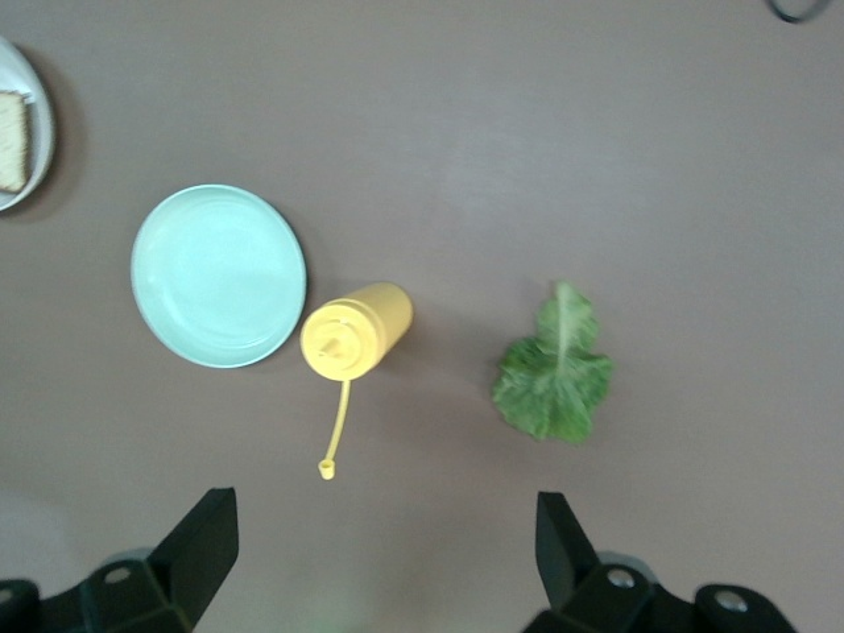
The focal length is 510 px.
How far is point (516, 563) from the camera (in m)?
0.585
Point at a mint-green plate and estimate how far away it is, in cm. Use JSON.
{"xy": [218, 263], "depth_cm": 56.5}
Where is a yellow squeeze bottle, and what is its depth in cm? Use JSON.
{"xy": [347, 336], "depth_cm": 38.7}
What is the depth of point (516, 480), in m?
0.569
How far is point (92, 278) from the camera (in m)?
0.597
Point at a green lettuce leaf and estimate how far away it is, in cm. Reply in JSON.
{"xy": [551, 383], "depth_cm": 52.6}
